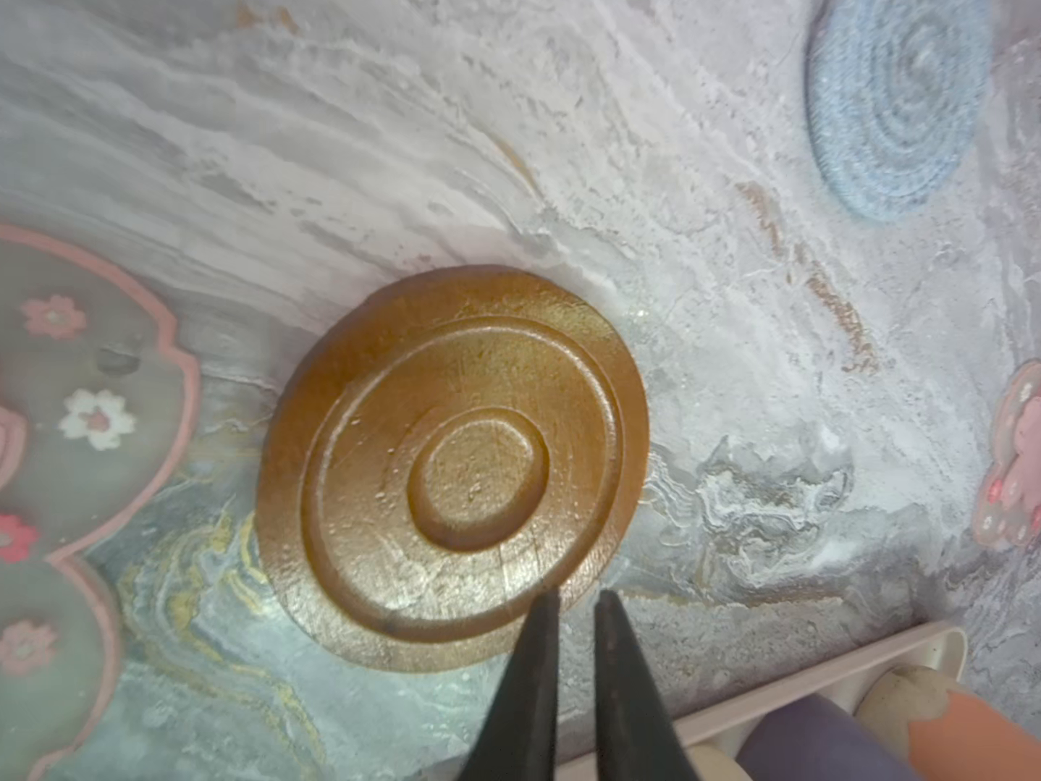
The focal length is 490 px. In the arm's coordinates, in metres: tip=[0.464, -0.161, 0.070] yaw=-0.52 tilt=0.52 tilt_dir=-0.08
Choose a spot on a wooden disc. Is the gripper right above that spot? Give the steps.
Wooden disc: pixel (455, 462)
Spot straight below the gripper: (485, 480)
Error right in the image ≈ -0.008 m
Error up in the image ≈ 0.008 m
Image right, in the arm's axes = (cos(yaw), sin(yaw)) = (cos(-0.52), sin(-0.52)) = (0.868, -0.497)
Image up, in the arm's axes = (-sin(yaw), cos(yaw)) = (0.497, 0.868)
Move = error right * image right + error up * image up = -0.008 * (0.868, -0.497) + 0.008 * (0.497, 0.868) = (-0.003, 0.011) m
New position = tip + move = (0.464, -0.161) + (-0.003, 0.011) = (0.461, -0.150) m
Length of the move = sqrt((-0.003)^2 + 0.011^2) = 0.011 m
Lined up (within 0.02 m)? 0.011 < 0.02, so yes
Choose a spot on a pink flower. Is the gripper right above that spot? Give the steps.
Pink flower: pixel (1, 538)
Spot straight below the gripper: (485, 480)
Error right in the image ≈ -0.098 m
Error up in the image ≈ 0.013 m (as if seen from straight overhead; perspective puts the point's pixel below the landing spot)
Image right, in the arm's axes = (cos(yaw), sin(yaw)) = (cos(-0.52), sin(-0.52)) = (0.868, -0.497)
Image up, in the arm's axes = (-sin(yaw), cos(yaw)) = (0.497, 0.868)
Move = error right * image right + error up * image up = -0.098 * (0.868, -0.497) + 0.013 * (0.497, 0.868) = (-0.079, 0.060) m
New position = tip + move = (0.464, -0.161) + (-0.079, 0.060) = (0.385, -0.101) m
Length of the move = sqrt((-0.079)^2 + 0.060^2) = 0.099 m
Lined up (within 0.02 m)? 0.099 >= 0.02, so no
